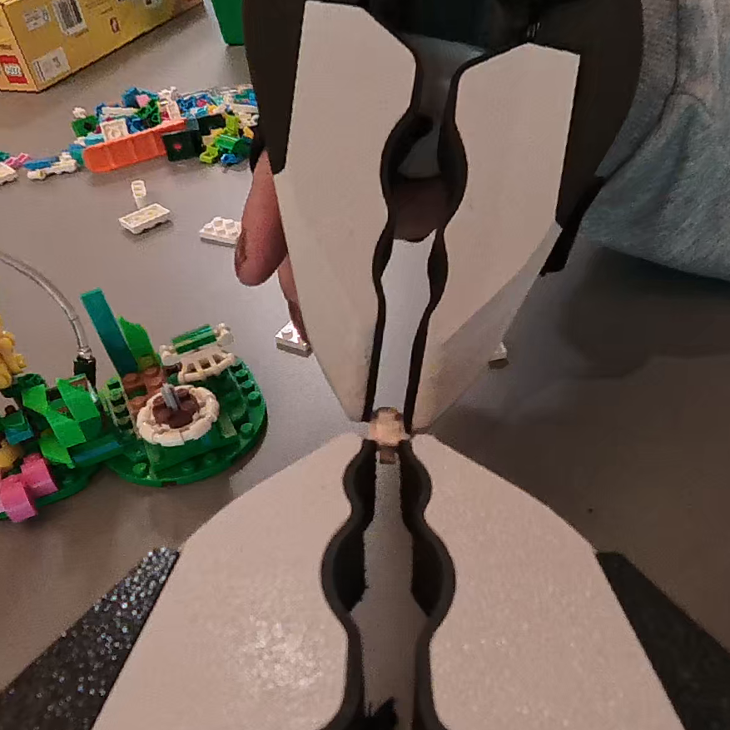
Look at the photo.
Input: Measure the straight-line distance from the point at (554,642) to the point at (590,50). I need it in millimetres. Leave out the unit.
Output: 141
Input: Measure the straight-line distance from the point at (206,728) to the point at (284,409). I need it in millimetres. Leave out the unit.
Output: 200
Input: Measure the straight-line distance from the point at (569,379) to the point at (164,540). I need it in millimetres. Leave out the unit.
Output: 160
Input: How far away from the viewer does the point at (206,728) sit (millimetres)? Leave out the unit.
Output: 65
Input: Between the point at (429,675) and the point at (590,50), which is further from where the shot was taken?
Output: point at (590,50)
